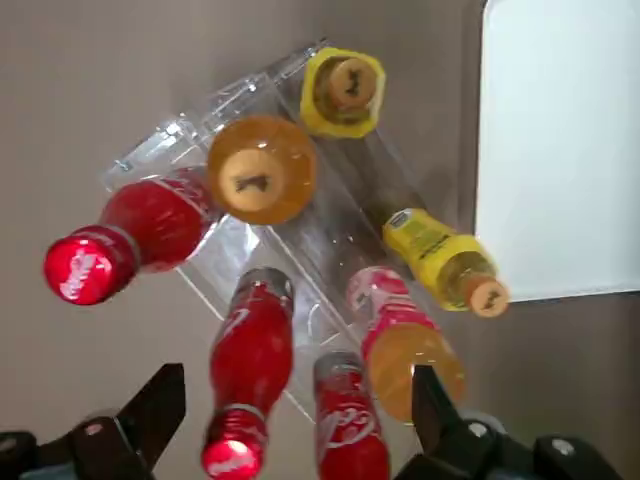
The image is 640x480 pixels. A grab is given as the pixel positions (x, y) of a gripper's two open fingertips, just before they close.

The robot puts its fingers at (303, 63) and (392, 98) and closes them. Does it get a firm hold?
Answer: Yes

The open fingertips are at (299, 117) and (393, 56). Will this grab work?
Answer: No

